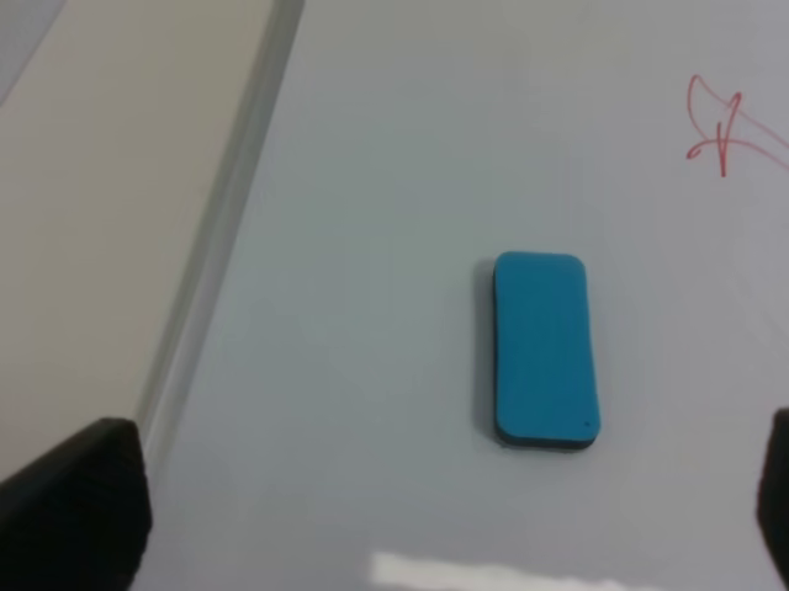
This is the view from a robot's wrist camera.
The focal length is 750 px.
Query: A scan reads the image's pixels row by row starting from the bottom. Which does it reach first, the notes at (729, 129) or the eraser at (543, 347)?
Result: the eraser
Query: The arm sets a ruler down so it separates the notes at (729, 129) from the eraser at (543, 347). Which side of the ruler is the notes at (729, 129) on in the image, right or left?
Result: right
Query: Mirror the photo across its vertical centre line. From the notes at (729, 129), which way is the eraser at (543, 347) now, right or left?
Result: right
